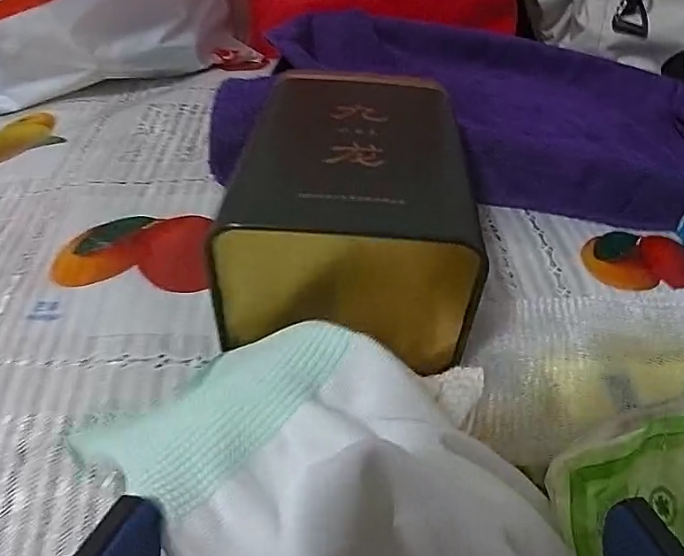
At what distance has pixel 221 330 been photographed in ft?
0.58

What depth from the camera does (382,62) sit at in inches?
15.77

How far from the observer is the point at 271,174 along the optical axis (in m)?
0.17

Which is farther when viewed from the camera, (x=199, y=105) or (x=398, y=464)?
(x=199, y=105)

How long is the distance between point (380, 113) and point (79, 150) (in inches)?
8.06

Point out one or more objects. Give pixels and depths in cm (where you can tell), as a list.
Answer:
- purple towel (534, 124)
- white glove (392, 513): 9.8 cm
- dark tin box (349, 212): 15.1 cm

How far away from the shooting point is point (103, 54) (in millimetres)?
336

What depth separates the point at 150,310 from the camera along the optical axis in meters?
0.21

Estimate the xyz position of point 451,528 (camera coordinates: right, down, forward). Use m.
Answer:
(0.021, 0.048, 0.095)

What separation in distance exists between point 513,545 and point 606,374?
3.39 inches

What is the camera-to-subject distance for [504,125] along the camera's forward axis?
1.106ft

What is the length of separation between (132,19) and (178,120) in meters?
0.09

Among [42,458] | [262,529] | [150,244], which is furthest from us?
[150,244]

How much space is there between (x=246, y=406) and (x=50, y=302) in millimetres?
132

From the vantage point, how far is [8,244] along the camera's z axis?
23.6 cm

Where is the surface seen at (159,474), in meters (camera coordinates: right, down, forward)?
(-0.041, 0.043, 0.111)

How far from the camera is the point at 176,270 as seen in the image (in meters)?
0.22

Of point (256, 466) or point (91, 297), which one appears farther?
point (91, 297)
